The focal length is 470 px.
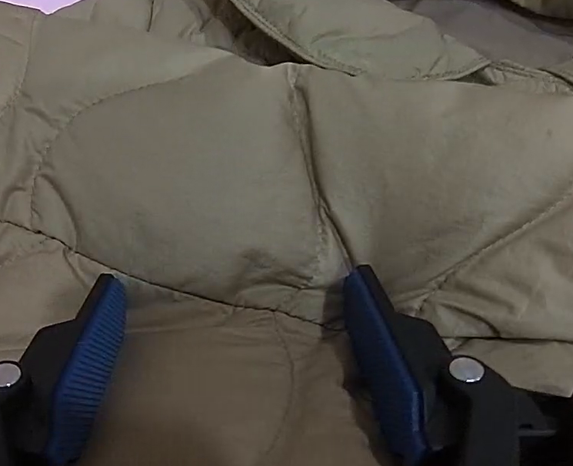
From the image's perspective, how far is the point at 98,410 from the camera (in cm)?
8.9

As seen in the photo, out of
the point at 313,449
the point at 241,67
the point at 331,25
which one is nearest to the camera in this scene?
the point at 313,449

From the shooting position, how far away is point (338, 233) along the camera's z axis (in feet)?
0.373

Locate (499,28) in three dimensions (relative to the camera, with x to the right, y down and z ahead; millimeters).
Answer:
(105, -93, 196)

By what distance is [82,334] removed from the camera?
0.269 feet

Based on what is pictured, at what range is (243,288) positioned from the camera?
0.370 feet

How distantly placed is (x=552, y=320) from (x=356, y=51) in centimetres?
11.0

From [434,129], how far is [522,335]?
5.4cm

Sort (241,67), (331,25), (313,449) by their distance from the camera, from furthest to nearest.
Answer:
(331,25) → (241,67) → (313,449)

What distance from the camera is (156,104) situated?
4.86 inches

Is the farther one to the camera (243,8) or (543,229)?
(243,8)

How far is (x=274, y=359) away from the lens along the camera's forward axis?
0.341 feet

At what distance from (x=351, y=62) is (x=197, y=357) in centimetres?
10.9

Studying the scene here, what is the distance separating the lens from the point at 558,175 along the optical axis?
0.335 feet

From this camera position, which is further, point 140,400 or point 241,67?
point 241,67

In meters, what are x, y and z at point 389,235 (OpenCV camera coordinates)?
(0.024, 0.001, 0.110)

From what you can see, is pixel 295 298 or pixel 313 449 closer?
pixel 313 449

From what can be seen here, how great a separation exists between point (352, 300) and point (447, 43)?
0.381ft

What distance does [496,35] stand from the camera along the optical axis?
0.193m

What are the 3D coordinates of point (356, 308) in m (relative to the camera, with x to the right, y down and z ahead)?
(0.015, 0.017, 0.101)

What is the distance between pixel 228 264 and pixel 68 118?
64mm

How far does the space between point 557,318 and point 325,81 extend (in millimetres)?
87

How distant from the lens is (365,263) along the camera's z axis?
111mm
